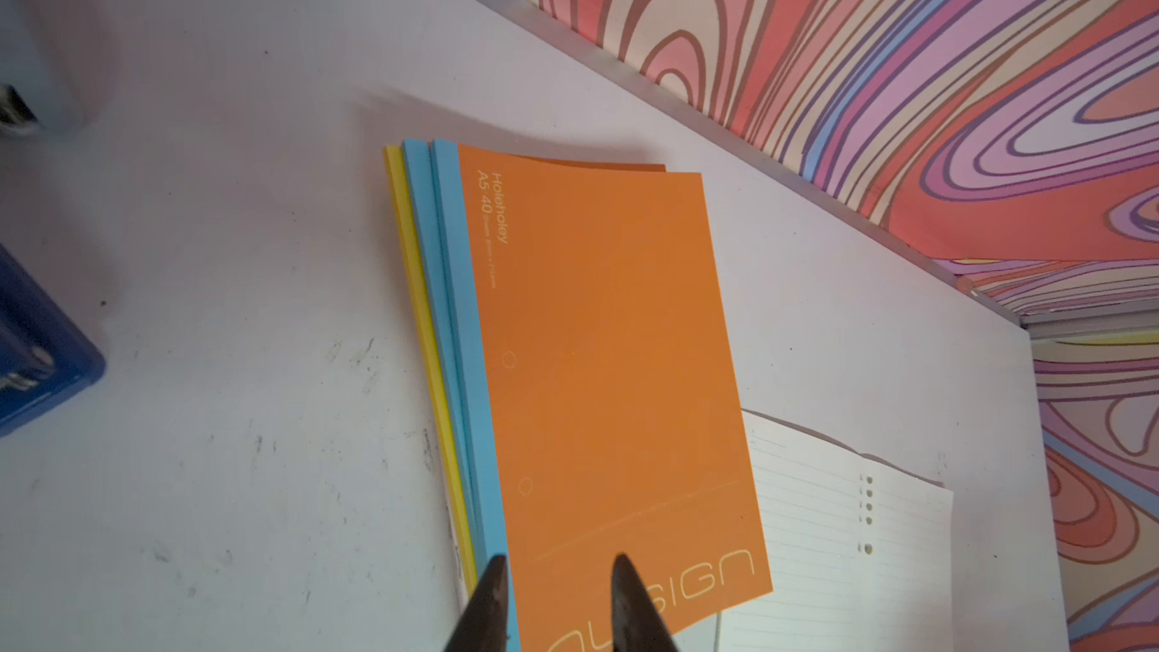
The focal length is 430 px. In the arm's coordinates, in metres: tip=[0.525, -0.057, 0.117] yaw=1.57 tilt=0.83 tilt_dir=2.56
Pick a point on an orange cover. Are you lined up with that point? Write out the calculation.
Orange cover: at (620, 434)
Spot straight below the gripper: (447, 517)
Error right in the picture ≈ 0.078 m
Error up in the picture ≈ 0.028 m
Picture right, in the arm's axes = (cos(yaw), sin(yaw)) = (cos(1.57), sin(1.57)) = (0.001, 1.000)
Picture up, in the arm's axes = (-sin(yaw), cos(yaw)) = (-1.000, 0.001)
Move = error right * picture right + error up * picture up = 0.078 * (0.001, 1.000) + 0.028 * (-1.000, 0.001) = (-0.028, 0.078) m
Target = tip + move = (0.525, -0.057) + (-0.028, 0.078) = (0.497, 0.021) m
Length of the move = sqrt((-0.028)^2 + 0.078^2) = 0.083 m
Lined up (within 0.02 m)? 0.083 >= 0.02, so no
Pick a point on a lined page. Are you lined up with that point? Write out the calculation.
Lined page: at (787, 638)
Spot straight below the gripper: (447, 517)
Error right in the picture ≈ 0.225 m
Error up in the picture ≈ -0.091 m
Picture right, in the arm's axes = (cos(yaw), sin(yaw)) = (cos(1.57), sin(1.57)) = (0.001, 1.000)
Picture up, in the arm's axes = (-sin(yaw), cos(yaw)) = (-1.000, 0.001)
Move = error right * picture right + error up * picture up = 0.225 * (0.001, 1.000) + (-0.091) * (-1.000, 0.001) = (0.091, 0.225) m
Target = tip + move = (0.525, -0.057) + (0.091, 0.225) = (0.616, 0.168) m
Length of the move = sqrt(0.091^2 + 0.225^2) = 0.243 m
Lined up (within 0.02 m)? 0.243 >= 0.02, so no
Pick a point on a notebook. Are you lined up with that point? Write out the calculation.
Notebook: at (833, 651)
Spot straight below the gripper: (447, 517)
Error right in the picture ≈ 0.275 m
Error up in the picture ≈ -0.109 m
Picture right, in the arm's axes = (cos(yaw), sin(yaw)) = (cos(1.57), sin(1.57)) = (0.001, 1.000)
Picture up, in the arm's axes = (-sin(yaw), cos(yaw)) = (-1.000, 0.001)
Move = error right * picture right + error up * picture up = 0.275 * (0.001, 1.000) + (-0.109) * (-1.000, 0.001) = (0.109, 0.275) m
Target = tip + move = (0.525, -0.057) + (0.109, 0.275) = (0.634, 0.218) m
Length of the move = sqrt(0.109^2 + 0.275^2) = 0.296 m
Lined up (within 0.02 m)? 0.296 >= 0.02, so no
